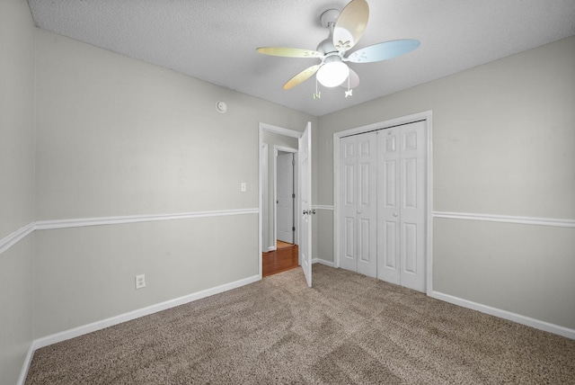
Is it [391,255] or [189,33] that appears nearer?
[189,33]

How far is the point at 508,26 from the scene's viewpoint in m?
1.78

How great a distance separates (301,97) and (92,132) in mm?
2277

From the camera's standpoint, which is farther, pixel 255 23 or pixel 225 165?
pixel 225 165

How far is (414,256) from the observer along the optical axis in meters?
2.81

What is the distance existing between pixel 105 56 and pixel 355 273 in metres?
3.69

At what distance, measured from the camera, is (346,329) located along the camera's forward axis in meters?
2.00

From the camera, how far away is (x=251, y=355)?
168 cm

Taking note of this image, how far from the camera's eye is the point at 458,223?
2.49 metres

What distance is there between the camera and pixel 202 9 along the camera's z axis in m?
1.61

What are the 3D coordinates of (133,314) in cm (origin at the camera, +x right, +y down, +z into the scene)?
(-141, 112, 218)

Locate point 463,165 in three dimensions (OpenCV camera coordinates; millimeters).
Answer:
(1807, -273, 2445)

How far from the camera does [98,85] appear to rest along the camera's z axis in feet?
6.66

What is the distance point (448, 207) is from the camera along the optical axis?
2.55m

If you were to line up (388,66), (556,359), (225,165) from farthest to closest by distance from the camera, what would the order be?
(225,165), (388,66), (556,359)

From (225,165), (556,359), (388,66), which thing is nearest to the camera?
(556,359)

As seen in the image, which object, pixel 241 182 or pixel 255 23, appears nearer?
pixel 255 23

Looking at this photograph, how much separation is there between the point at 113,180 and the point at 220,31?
155cm

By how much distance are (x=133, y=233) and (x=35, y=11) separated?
174 centimetres

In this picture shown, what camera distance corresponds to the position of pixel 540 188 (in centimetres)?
203

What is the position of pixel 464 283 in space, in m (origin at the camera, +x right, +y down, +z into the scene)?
(1.81, 0.94, 2.44)

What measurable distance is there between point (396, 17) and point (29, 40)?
8.33 feet

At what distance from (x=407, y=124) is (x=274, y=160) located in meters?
2.39
